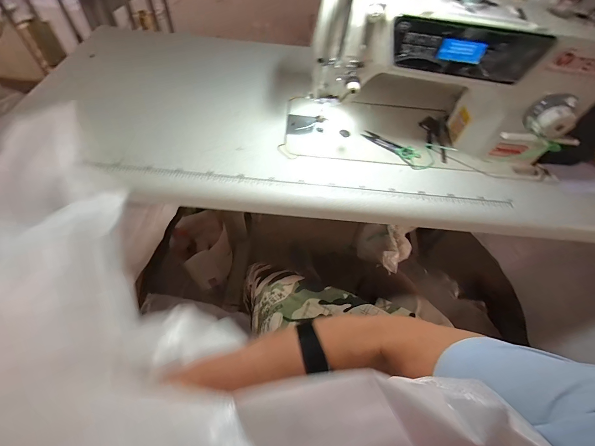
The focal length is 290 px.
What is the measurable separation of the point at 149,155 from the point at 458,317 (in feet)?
2.937

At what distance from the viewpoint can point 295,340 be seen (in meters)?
0.294

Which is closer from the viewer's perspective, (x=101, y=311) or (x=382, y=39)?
(x=101, y=311)

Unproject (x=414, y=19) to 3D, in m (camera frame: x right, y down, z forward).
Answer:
(0.146, -0.254, 0.356)

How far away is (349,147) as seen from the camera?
516 mm

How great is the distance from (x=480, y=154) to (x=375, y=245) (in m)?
0.263

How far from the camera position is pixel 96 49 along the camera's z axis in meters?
0.619

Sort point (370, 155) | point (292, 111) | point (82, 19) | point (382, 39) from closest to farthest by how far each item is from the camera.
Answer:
point (382, 39), point (370, 155), point (292, 111), point (82, 19)

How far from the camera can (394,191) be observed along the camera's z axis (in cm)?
46.1

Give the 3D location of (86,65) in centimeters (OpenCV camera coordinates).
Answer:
(-43.1, -32.2, 58.5)

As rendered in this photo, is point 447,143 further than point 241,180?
Yes

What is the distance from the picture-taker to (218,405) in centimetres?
18.1

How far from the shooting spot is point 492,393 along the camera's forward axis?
19.1 centimetres

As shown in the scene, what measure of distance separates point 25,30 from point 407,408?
2253 millimetres

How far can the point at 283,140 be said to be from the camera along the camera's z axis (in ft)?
1.688

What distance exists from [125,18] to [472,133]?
1657 millimetres

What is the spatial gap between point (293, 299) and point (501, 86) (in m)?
0.469

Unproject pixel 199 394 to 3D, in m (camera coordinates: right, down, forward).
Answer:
(-0.064, 0.111, 0.185)

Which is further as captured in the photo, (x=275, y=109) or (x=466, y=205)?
(x=275, y=109)

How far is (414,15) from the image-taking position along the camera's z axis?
35.3 cm

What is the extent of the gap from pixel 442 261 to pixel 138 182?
101.9cm

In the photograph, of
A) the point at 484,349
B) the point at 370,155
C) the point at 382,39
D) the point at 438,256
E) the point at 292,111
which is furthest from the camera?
the point at 438,256

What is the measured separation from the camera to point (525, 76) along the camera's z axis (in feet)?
1.249
